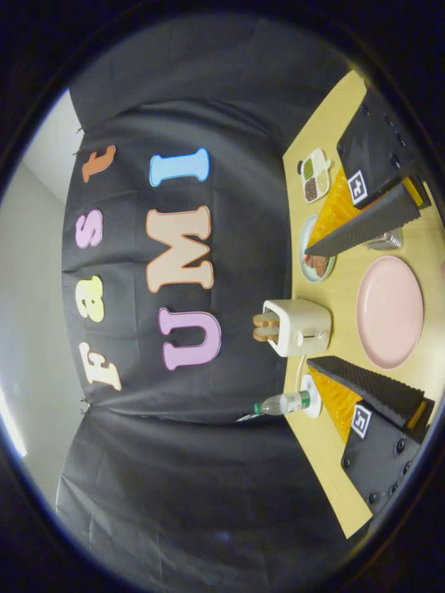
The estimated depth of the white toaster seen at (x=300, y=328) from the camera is 44.9 cm.
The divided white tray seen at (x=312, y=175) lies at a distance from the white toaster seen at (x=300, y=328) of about 46.8 cm.
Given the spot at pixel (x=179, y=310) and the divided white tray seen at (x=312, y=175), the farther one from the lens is the spot at pixel (x=179, y=310).
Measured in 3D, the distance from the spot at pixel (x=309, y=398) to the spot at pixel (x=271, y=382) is 43.4 cm.
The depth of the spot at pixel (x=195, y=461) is 70.8 cm.
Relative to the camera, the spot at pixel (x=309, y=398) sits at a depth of 50.3 cm.
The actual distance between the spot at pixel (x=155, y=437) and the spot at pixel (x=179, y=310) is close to 70.0 cm.
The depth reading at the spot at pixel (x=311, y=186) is 50.1 cm.
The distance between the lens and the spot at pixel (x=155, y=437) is 81.3 cm.
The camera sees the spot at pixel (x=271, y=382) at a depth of 91.8 cm.
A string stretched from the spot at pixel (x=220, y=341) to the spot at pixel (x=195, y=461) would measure 61.4 cm.
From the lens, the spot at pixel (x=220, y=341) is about 87.8 cm away.
